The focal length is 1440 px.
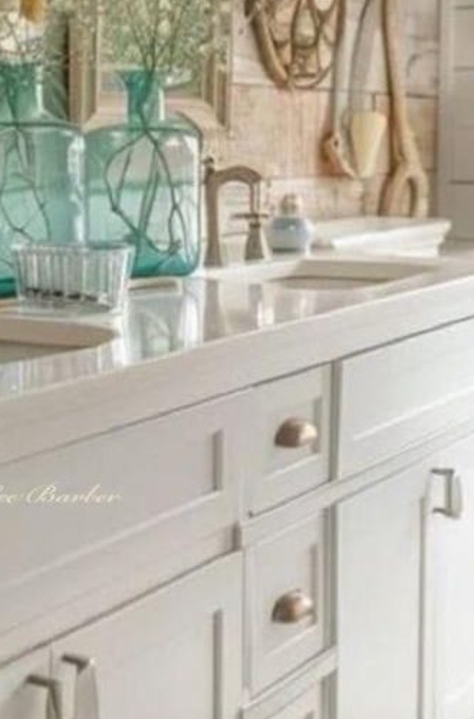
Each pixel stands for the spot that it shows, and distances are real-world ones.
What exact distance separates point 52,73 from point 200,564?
93 centimetres

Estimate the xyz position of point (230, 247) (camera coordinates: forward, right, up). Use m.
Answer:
(2.63, -0.01, 0.21)

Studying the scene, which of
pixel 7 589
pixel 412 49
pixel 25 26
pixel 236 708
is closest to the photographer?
pixel 7 589

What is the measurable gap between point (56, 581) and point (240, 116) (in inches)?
61.0

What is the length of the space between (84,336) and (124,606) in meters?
0.33

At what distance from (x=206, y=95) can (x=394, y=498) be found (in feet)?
2.99

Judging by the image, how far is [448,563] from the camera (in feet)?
7.31

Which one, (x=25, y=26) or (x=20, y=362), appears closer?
(x=20, y=362)

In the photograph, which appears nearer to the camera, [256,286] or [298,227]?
[256,286]

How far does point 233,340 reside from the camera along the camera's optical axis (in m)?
1.53

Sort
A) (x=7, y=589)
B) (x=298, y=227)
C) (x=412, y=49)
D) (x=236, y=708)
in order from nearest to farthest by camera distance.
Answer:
1. (x=7, y=589)
2. (x=236, y=708)
3. (x=298, y=227)
4. (x=412, y=49)

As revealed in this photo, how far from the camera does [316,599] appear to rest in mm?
1810

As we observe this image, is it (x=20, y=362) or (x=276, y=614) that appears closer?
(x=20, y=362)

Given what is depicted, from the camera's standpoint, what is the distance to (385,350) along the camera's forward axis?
195 cm

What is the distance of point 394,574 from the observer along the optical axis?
2030 mm

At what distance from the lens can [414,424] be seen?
206 centimetres

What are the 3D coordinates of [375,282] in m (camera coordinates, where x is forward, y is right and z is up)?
(2.41, 0.23, 0.13)

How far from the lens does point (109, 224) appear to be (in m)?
2.10

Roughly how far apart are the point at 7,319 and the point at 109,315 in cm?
12

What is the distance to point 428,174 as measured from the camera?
11.8ft

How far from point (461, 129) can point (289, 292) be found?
171cm

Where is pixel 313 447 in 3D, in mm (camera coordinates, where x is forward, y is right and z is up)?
(1779, 94, -107)

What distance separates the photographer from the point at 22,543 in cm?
125
